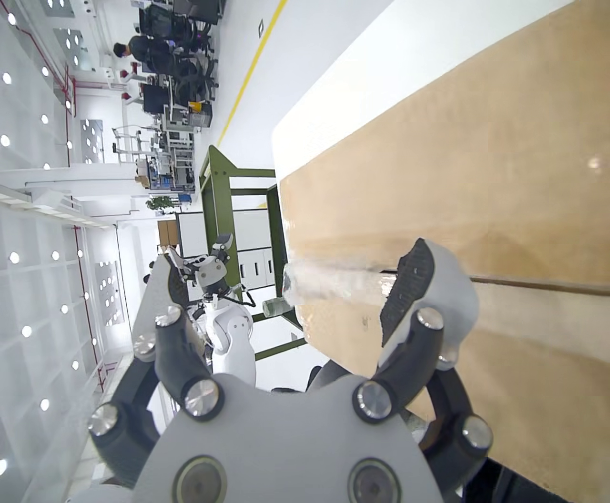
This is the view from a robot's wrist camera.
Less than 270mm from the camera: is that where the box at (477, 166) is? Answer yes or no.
Yes

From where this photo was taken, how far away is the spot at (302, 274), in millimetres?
283mm

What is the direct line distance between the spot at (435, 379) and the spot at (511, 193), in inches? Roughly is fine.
4in

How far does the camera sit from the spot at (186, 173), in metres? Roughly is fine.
5.00m

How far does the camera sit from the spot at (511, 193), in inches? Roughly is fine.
4in

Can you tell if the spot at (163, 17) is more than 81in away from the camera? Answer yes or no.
Yes

